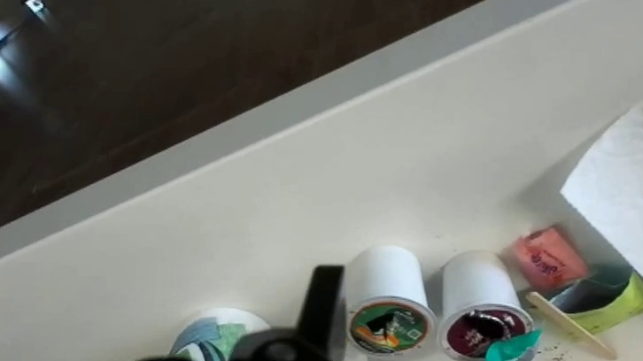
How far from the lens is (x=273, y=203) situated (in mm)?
337

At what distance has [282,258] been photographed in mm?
360

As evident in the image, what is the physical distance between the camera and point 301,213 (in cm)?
34.0

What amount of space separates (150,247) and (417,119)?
16.2cm

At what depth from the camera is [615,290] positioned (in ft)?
1.075

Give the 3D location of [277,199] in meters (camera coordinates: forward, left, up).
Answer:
(0.336, 0.022, -0.010)

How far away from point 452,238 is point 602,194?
0.268 ft

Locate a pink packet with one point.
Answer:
[549, 257]

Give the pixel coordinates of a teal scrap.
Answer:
[513, 355]

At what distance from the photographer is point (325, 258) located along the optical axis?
1.176 feet

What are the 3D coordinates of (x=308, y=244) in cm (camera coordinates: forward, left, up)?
(35.3, 0.7, -3.5)

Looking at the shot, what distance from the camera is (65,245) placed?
365 millimetres

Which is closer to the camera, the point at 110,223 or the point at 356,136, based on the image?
the point at 356,136

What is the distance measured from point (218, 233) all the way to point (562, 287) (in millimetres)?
194

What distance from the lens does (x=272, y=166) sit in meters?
0.324

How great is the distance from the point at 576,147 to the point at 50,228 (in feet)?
0.916

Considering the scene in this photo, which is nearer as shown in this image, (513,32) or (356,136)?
(513,32)

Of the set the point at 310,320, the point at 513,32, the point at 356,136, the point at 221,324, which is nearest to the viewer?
the point at 310,320

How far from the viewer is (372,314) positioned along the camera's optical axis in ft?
1.042
